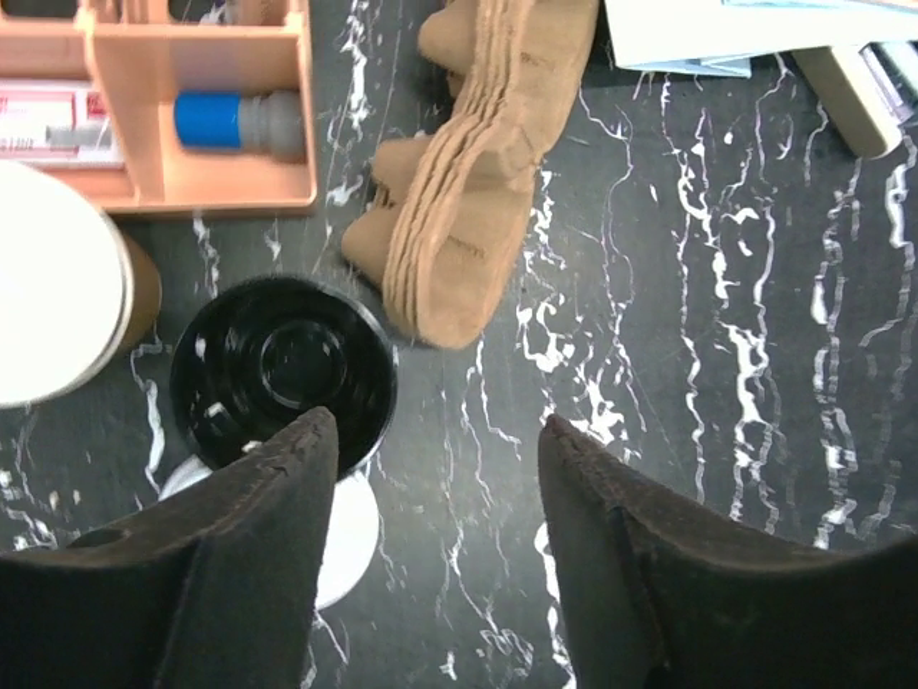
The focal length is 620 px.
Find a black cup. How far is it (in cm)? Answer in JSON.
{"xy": [284, 350], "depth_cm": 32.8}
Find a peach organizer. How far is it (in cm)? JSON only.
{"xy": [145, 56], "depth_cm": 26.1}
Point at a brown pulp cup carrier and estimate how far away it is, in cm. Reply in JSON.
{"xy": [432, 243], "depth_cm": 25.5}
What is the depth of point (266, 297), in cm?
25.9
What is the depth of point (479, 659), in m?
0.377
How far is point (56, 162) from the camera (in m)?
0.285
